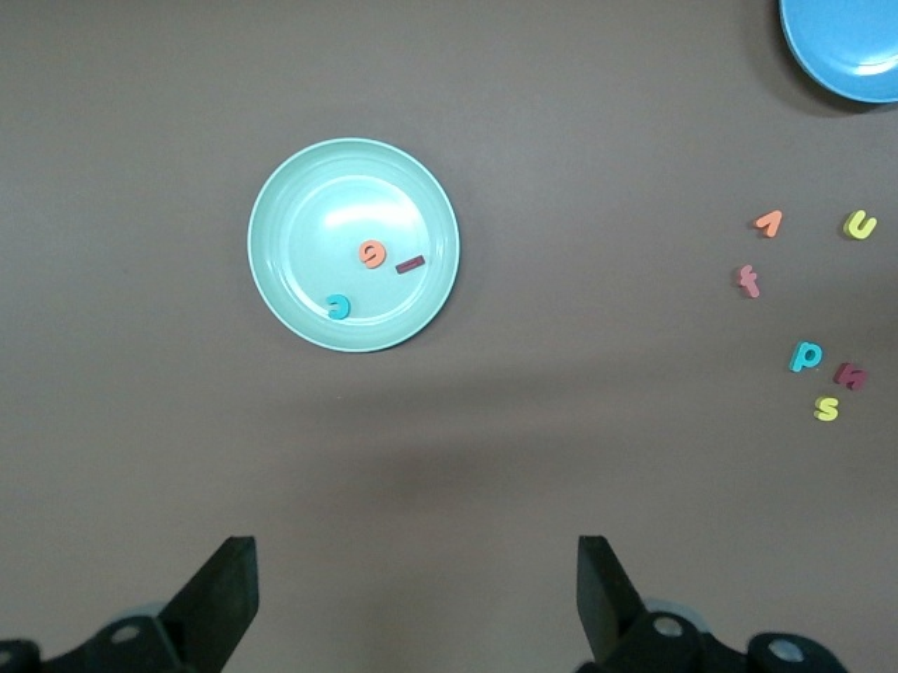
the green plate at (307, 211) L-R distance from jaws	left 5.1 in
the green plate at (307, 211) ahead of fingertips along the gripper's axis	14.6 in
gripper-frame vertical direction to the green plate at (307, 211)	up
